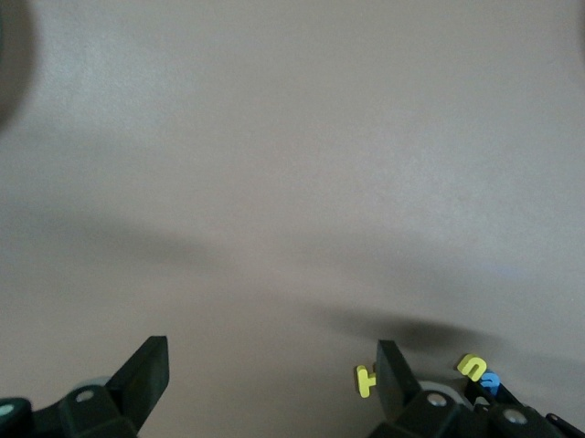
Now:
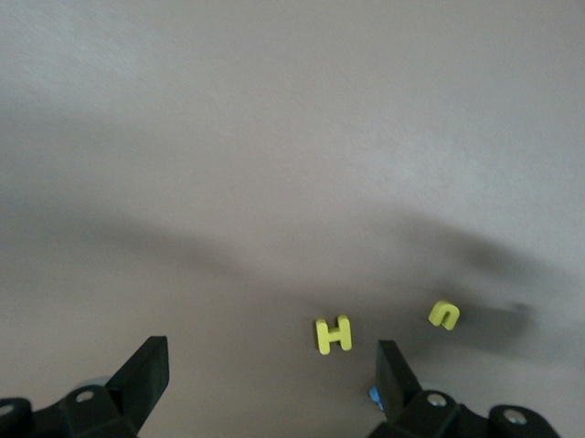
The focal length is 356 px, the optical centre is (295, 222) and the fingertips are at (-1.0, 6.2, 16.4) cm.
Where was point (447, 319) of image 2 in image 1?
[475, 371]
